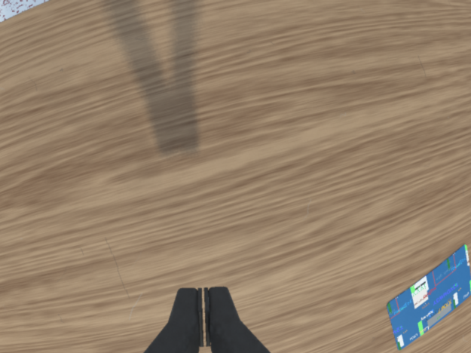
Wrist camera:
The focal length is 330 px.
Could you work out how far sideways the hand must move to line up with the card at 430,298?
Should be 17.8 cm to the right.
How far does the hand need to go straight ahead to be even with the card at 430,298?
Close to 6.5 cm.
